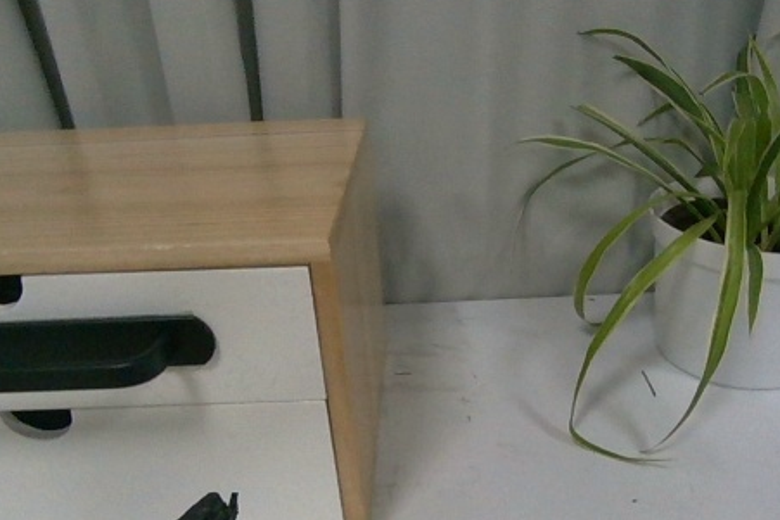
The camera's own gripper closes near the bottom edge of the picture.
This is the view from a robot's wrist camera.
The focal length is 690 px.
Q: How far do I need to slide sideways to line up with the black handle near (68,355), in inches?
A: Roughly 7.1 in to the left.
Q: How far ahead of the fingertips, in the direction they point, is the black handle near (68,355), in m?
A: 0.204 m ahead.
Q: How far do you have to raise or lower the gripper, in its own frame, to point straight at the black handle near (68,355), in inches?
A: You'd move 3.9 in down.
